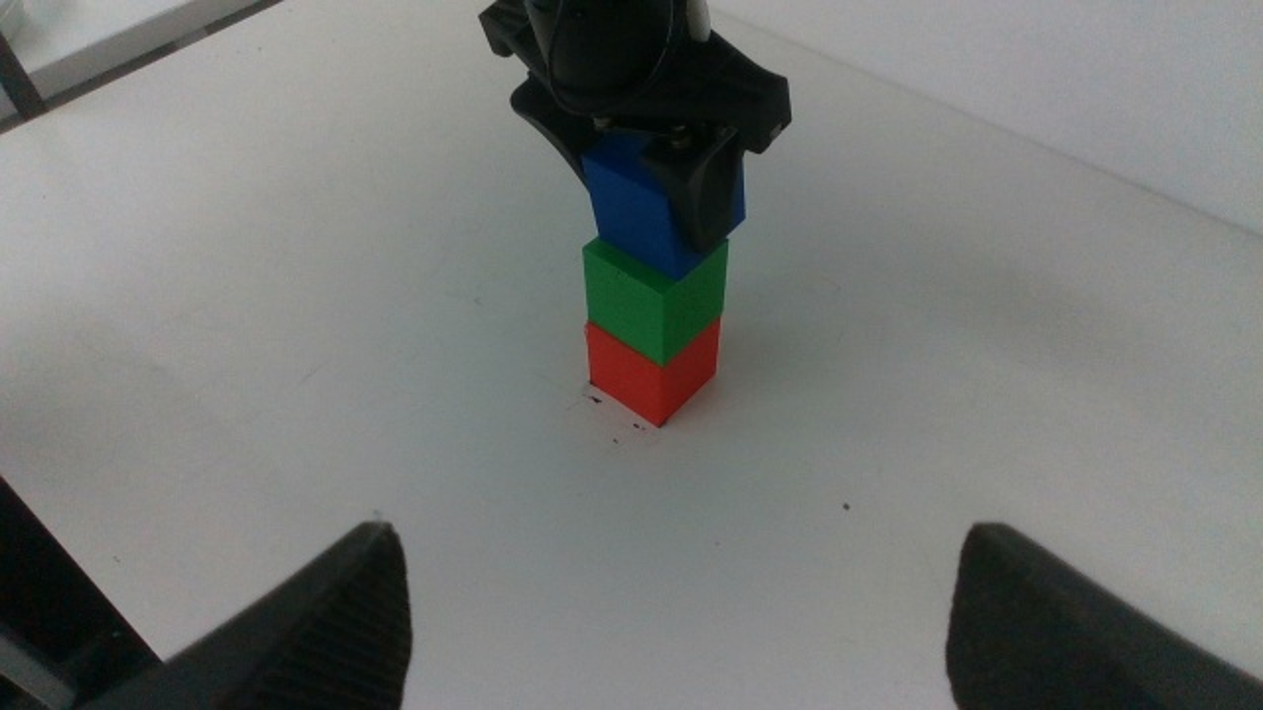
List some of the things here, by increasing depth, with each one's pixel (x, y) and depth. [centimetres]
1. green cube: [658, 316], 40.5 cm
2. red cube: [654, 391], 45.0 cm

